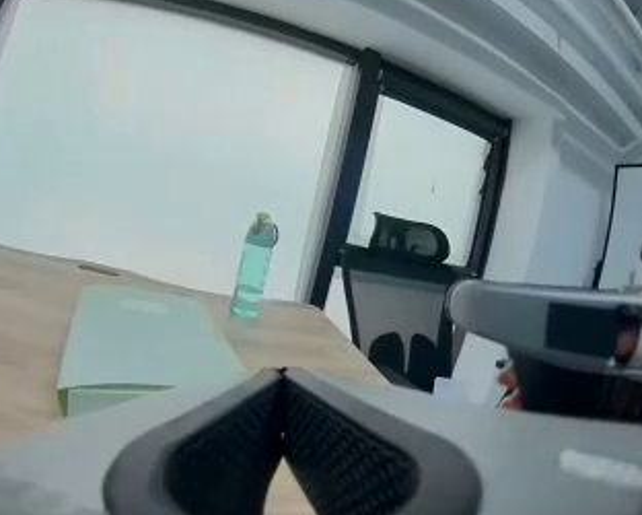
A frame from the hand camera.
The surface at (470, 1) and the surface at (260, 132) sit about 105 cm from each other.
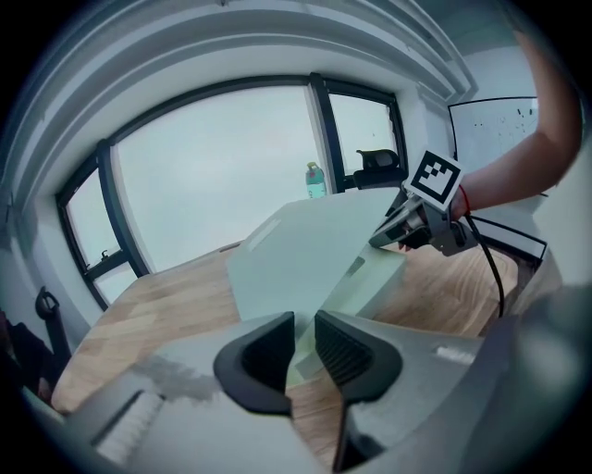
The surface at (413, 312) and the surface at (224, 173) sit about 108 cm from each other.
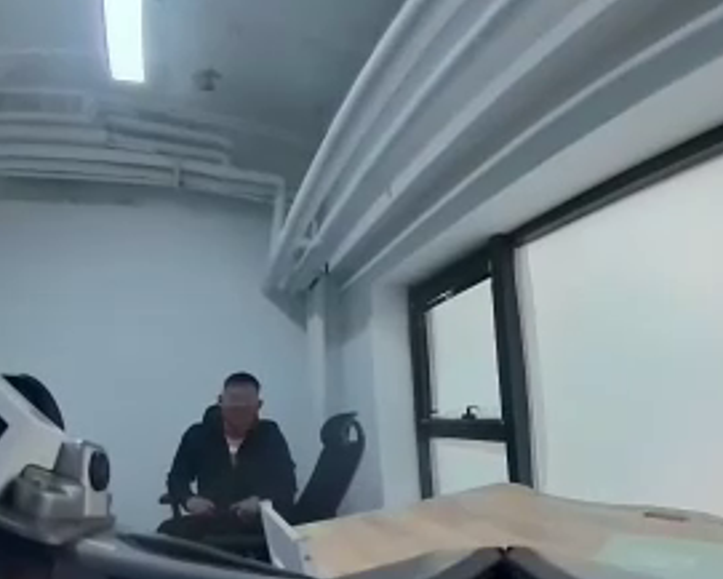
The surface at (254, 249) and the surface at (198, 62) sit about 142 cm from each other.
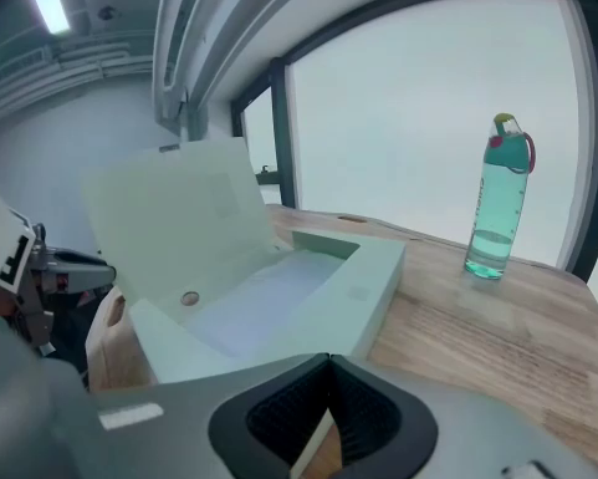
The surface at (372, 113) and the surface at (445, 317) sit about 97 cm from each other.
